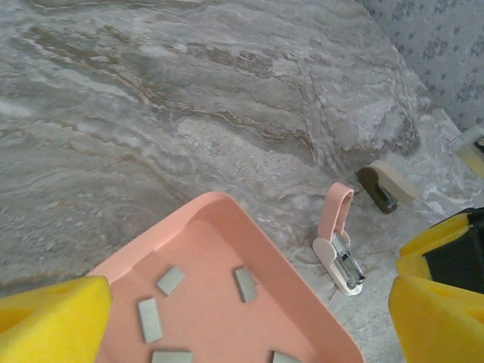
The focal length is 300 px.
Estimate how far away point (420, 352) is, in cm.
7.8
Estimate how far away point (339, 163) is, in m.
0.372
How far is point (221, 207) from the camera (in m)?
0.237
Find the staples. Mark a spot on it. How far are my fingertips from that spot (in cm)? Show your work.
Where the fingertips would meet: at (249, 293), depth ~ 9.3 cm
Staples: at (246, 284), depth ~ 24.3 cm
Forward = object depth - fingertip depth = 24.3 - 9.3 = 15.0 cm
Right of the fingertips ~ -0.1 cm
Down from the fingertips ~ 4.9 cm
Total distance = sqrt(forward**2 + right**2 + down**2) = sqrt(15.0**2 + (-0.1)**2 + 4.9**2) = 15.8 cm
